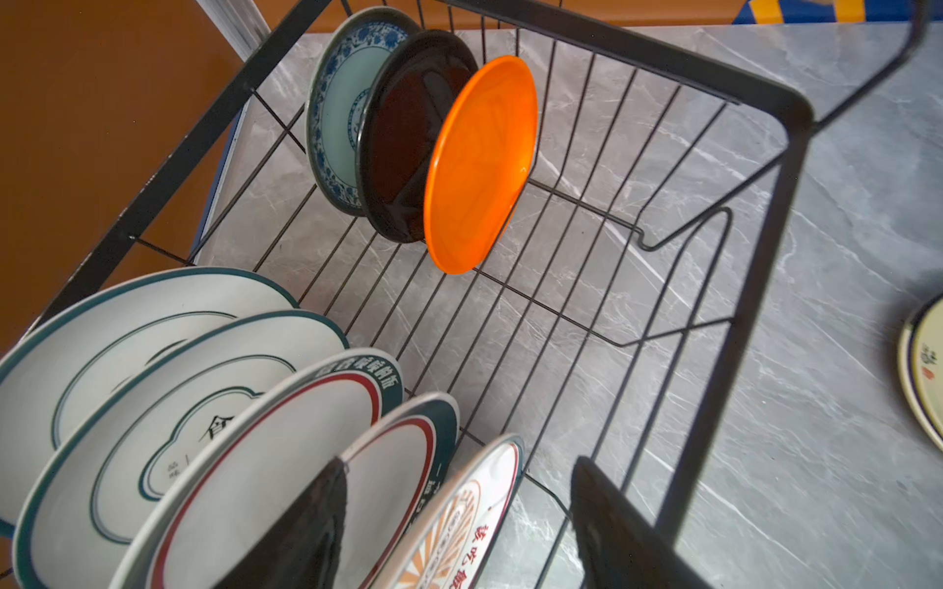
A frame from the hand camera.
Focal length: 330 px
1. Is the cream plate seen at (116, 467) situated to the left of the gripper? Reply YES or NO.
YES
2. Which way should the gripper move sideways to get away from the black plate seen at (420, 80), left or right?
right
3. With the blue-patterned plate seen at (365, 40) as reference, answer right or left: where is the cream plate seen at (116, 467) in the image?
left
